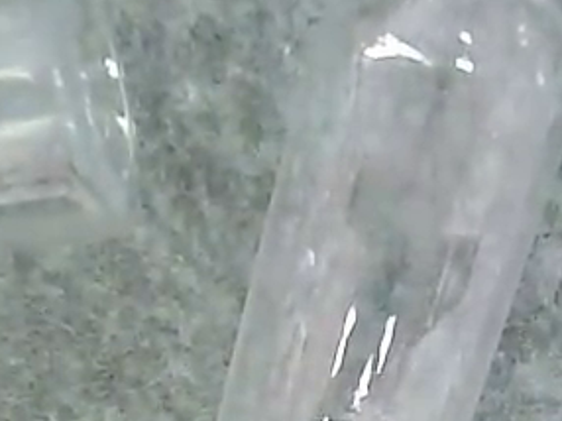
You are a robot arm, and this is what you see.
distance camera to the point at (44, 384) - 17cm.
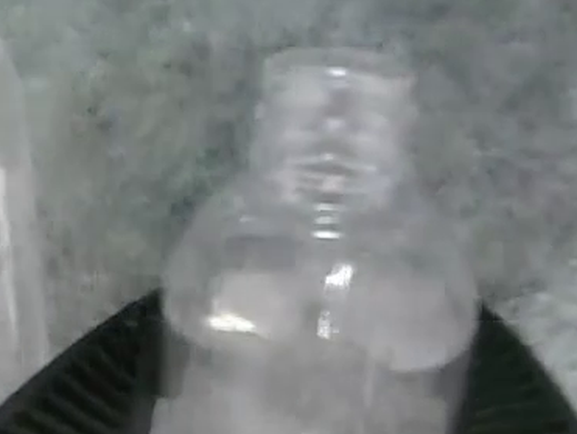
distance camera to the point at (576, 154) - 11cm.
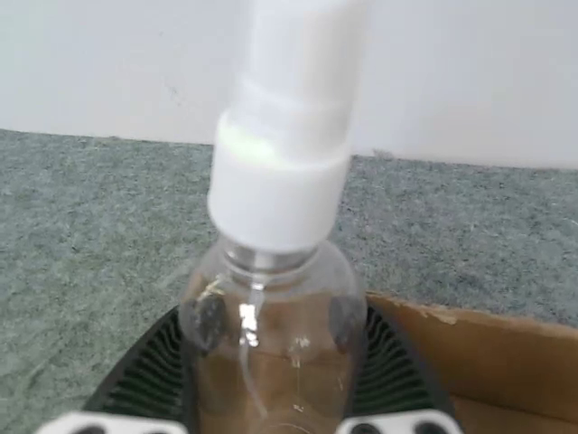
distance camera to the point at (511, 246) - 31cm.
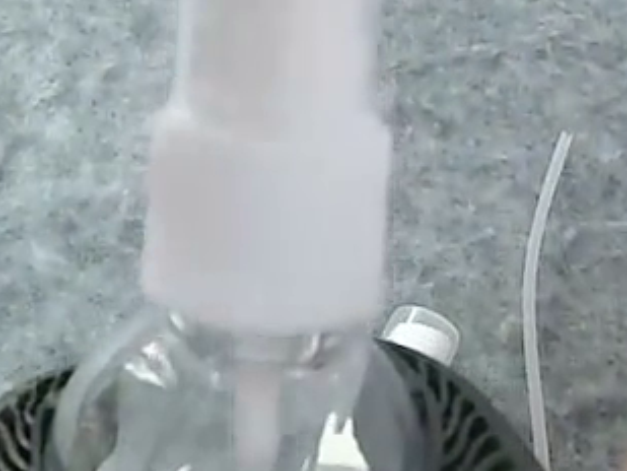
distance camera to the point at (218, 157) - 9cm.
